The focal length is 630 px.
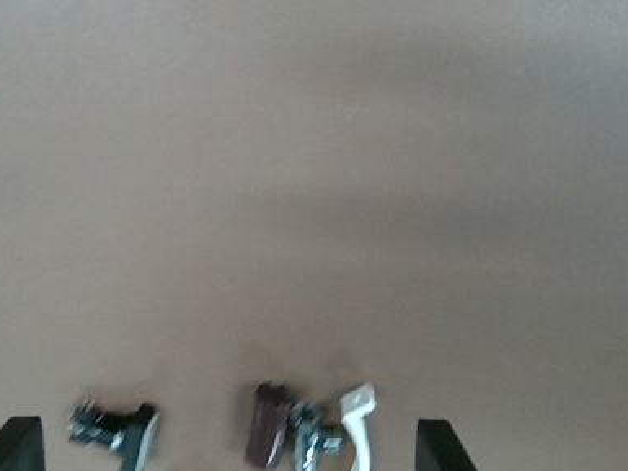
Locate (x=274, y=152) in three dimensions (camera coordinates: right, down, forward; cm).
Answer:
(-2.7, -5.6, 42.7)

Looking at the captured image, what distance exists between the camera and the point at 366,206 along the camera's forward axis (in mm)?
446

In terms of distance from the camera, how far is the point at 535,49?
0.419m

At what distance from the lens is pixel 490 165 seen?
1.457 feet

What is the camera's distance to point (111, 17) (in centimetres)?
38.7

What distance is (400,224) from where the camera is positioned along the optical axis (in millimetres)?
453

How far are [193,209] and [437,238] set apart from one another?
0.574 ft

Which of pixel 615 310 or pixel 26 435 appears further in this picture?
pixel 615 310

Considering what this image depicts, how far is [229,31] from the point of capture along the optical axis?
39.7 centimetres

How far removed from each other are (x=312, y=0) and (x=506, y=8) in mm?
125

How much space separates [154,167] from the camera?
0.423m

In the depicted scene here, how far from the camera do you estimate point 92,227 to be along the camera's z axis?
0.434 metres

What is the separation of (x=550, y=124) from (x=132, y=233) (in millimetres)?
297

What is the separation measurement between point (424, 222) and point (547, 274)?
10.3cm

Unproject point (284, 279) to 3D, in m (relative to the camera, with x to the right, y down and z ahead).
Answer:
(-0.022, 0.032, 0.460)

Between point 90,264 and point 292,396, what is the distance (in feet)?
0.603

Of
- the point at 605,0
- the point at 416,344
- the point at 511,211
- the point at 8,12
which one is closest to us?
the point at 8,12

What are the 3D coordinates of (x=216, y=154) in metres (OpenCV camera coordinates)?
(-0.067, -0.055, 0.424)

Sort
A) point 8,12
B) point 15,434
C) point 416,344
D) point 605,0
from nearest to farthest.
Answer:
point 15,434, point 8,12, point 605,0, point 416,344

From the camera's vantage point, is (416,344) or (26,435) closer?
(26,435)

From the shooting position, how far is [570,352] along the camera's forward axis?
50.2 centimetres

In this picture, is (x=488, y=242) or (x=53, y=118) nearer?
(x=53, y=118)

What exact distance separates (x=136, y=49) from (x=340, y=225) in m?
0.182
